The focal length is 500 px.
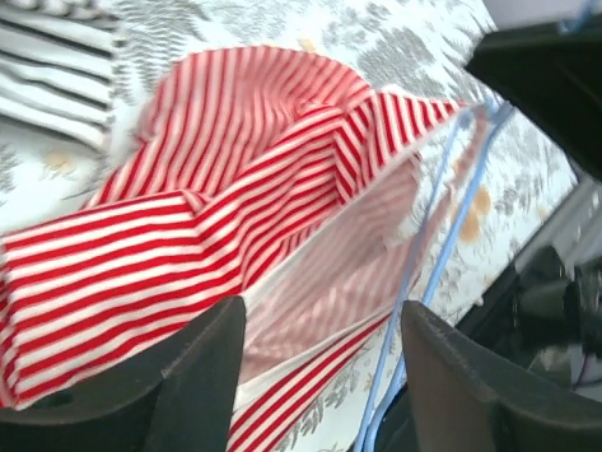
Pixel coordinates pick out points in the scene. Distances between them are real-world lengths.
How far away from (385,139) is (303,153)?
0.188 feet

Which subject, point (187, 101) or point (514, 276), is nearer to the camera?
point (187, 101)

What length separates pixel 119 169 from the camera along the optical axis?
0.911 ft

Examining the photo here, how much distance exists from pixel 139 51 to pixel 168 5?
0.047m

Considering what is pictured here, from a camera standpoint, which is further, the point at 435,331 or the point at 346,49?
the point at 346,49

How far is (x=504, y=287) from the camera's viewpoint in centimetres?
49.1

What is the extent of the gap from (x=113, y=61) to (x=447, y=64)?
1.134 ft

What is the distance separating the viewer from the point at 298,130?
1.144 feet

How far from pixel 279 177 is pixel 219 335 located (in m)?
0.220

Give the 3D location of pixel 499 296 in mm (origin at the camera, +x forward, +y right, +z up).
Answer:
(484, 198, -69)

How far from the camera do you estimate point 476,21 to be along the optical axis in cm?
58.2

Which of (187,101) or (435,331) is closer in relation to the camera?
(435,331)

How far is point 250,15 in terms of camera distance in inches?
16.09

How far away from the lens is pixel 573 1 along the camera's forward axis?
577mm

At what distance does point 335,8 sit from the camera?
462mm

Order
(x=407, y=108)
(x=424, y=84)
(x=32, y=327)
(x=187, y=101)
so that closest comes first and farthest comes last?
(x=32, y=327), (x=187, y=101), (x=407, y=108), (x=424, y=84)

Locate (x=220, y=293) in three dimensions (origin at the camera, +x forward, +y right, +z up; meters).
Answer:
(0.281, -0.045, -0.038)

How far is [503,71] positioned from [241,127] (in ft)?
0.549

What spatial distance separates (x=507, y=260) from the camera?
0.502 meters

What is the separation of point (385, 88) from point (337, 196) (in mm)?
150

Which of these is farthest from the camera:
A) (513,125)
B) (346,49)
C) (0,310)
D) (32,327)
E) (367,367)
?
(513,125)

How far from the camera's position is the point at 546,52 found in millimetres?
198

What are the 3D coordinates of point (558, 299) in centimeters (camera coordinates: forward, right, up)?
(43.7, 23.3, -6.7)
